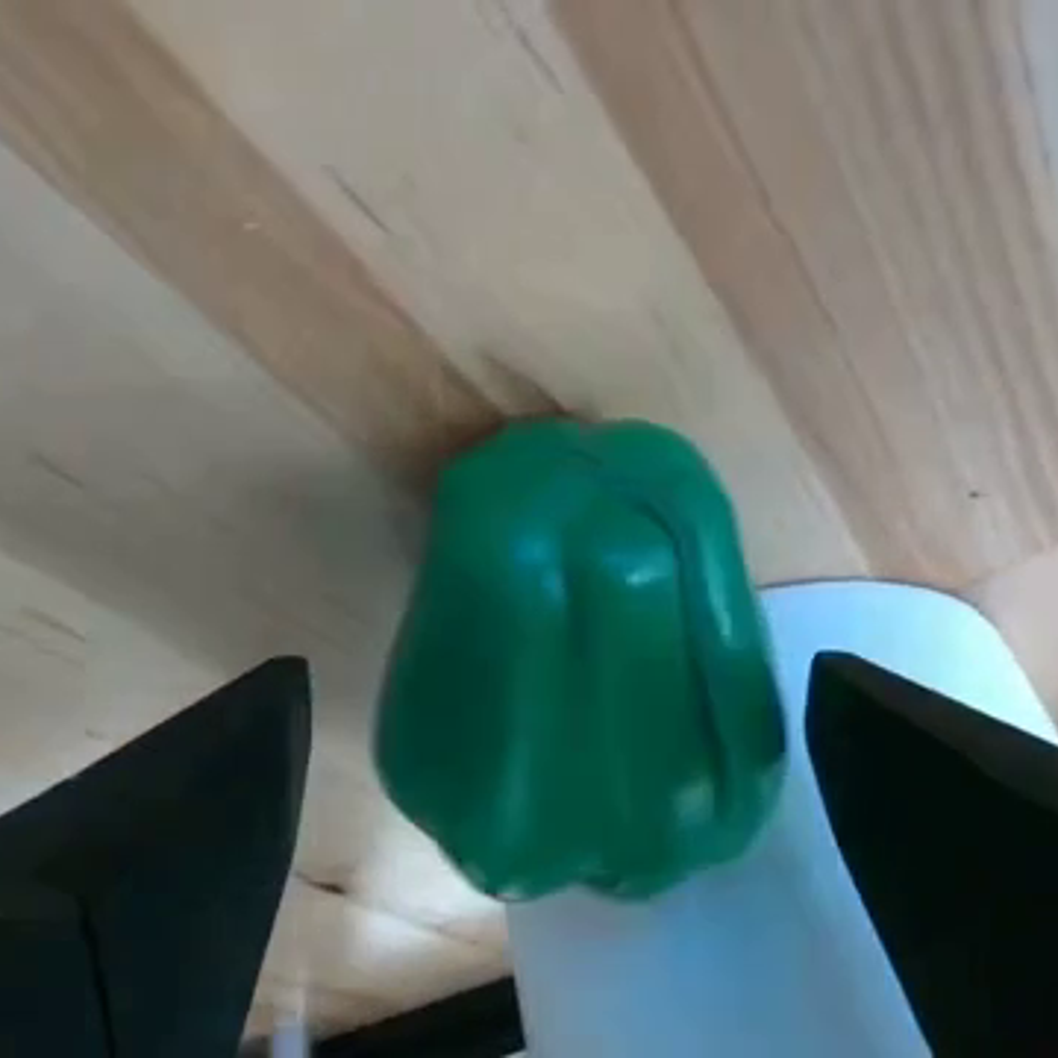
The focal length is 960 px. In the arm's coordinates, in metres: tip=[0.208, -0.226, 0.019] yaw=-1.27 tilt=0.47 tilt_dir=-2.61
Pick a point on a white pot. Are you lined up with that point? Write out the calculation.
White pot: pixel (703, 956)
Going straight down, the gripper lands at: (571, 694)
Error right in the picture ≈ 0.016 m
Error up in the picture ≈ -0.034 m
Picture right, in the arm's axes = (cos(yaw), sin(yaw)) = (cos(-1.27), sin(-1.27)) = (0.296, -0.955)
Picture up, in the arm's axes = (-sin(yaw), cos(yaw)) = (0.955, 0.296)
Move = error right * picture right + error up * picture up = 0.016 * (0.296, -0.955) + (-0.034) * (0.955, 0.296) = (-0.028, -0.025) m
New position = tip + move = (0.208, -0.226) + (-0.028, -0.025) = (0.180, -0.251) m
Distance to move = sqrt((-0.028)^2 + (-0.025)^2) = 0.038 m
Lined up (within 0.02 m)? 0.038 >= 0.02, so no
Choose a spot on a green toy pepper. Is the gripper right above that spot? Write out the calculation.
Green toy pepper: pixel (595, 662)
Going straight down, the gripper lands at: (571, 694)
Error right in the picture ≈ 0.001 m
Error up in the picture ≈ 0.010 m
Picture right, in the arm's axes = (cos(yaw), sin(yaw)) = (cos(-1.27), sin(-1.27)) = (0.296, -0.955)
Picture up, in the arm's axes = (-sin(yaw), cos(yaw)) = (0.955, 0.296)
Move = error right * picture right + error up * picture up = 0.001 * (0.296, -0.955) + 0.010 * (0.955, 0.296) = (0.010, 0.002) m
New position = tip + move = (0.208, -0.226) + (0.010, 0.002) = (0.218, -0.224) m
Distance to move = sqrt(0.010^2 + 0.002^2) = 0.010 m
Lined up (within 0.02 m)? 0.010 < 0.02, so yes
